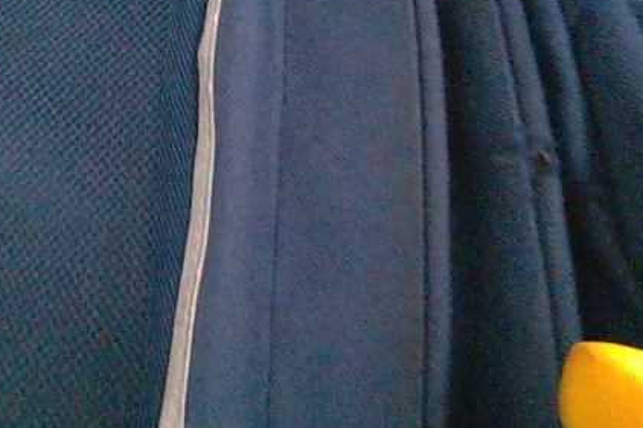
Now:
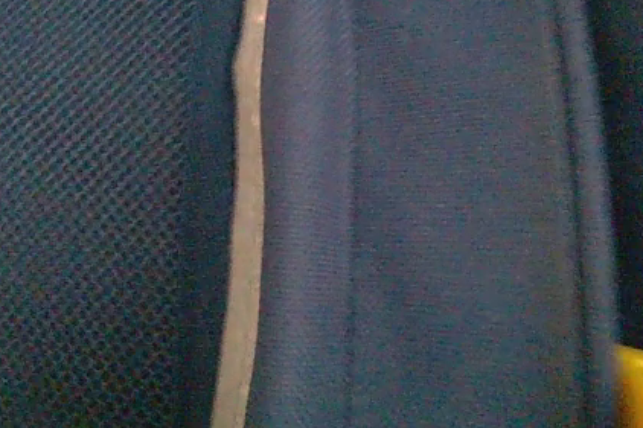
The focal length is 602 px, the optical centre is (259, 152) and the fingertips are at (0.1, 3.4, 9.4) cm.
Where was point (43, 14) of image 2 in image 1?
[56, 19]
